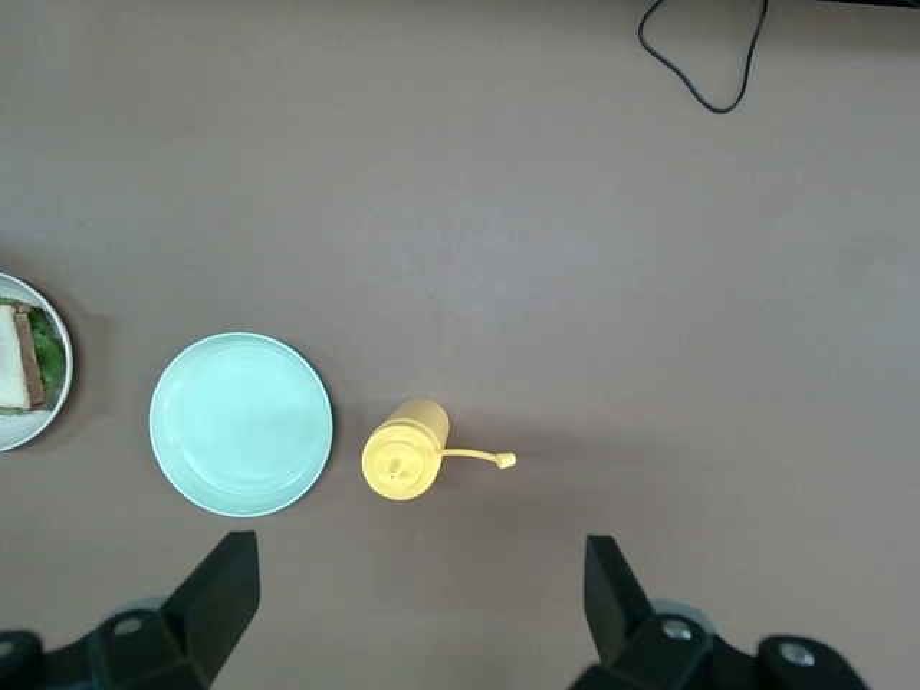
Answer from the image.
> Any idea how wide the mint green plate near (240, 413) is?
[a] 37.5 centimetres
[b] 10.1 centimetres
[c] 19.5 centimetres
c
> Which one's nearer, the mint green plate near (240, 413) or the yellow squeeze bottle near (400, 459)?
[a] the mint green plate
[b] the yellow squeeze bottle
b
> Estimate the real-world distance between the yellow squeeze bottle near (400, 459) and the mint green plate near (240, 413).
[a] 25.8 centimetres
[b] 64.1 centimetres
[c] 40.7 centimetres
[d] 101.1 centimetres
a
